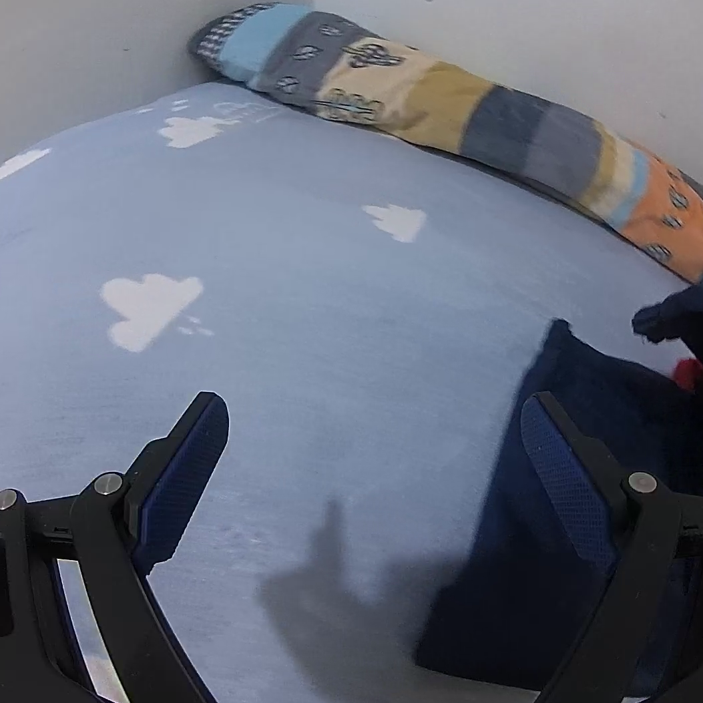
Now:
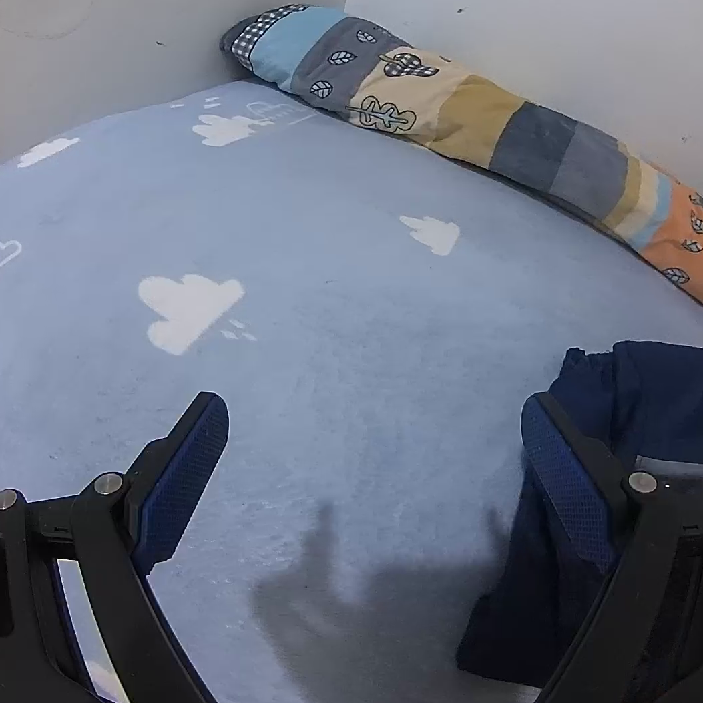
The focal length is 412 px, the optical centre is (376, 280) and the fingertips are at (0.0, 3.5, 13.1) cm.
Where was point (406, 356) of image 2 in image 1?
[366, 346]
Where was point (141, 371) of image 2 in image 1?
[105, 370]
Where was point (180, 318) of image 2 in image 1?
[140, 317]
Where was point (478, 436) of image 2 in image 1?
[435, 423]
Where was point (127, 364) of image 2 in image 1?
[90, 364]
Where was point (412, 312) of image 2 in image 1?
[373, 302]
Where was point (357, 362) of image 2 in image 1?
[314, 354]
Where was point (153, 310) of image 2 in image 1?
[115, 311]
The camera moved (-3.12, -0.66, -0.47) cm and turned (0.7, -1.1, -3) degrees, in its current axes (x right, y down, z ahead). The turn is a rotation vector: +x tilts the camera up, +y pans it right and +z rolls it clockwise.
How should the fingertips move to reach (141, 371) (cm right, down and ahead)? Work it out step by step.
In image 1: (105, 370)
Lens distortion: too large to triangulate
Depth by eye ~ 26.8 cm
Right of the camera ~ -17.6 cm
Down from the camera ~ 6.8 cm
From the fingertips = (right, down, depth) - fingertips = (-17.6, 6.8, 26.8) - (0.0, 3.5, 13.1) = (-17.6, 3.3, 13.7) cm
Is that point where the fingertips would close? no
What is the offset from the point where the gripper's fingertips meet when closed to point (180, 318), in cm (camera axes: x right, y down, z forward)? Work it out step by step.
In image 1: (140, 317)
Lens distortion: too large to triangulate
Depth by eye ~ 31.5 cm
Right of the camera ~ -16.3 cm
Down from the camera ~ 3.2 cm
From the fingertips = (right, down, depth) - fingertips = (-16.3, 3.2, 31.5) - (0.0, 3.5, 13.1) = (-16.3, -0.3, 18.4) cm
Is that point where the fingertips would close? no
